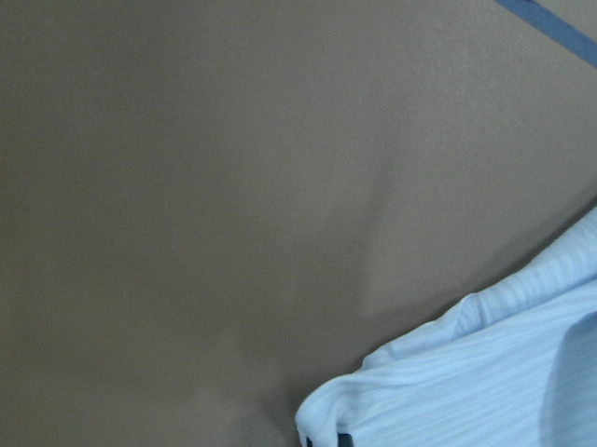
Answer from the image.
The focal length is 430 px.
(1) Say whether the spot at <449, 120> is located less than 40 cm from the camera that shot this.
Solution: yes
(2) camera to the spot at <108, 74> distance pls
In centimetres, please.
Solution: around 15.1 cm
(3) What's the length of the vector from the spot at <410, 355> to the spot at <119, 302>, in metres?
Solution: around 0.110 m
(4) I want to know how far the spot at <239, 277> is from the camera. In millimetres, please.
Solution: around 159 mm
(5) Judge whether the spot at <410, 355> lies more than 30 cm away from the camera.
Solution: no
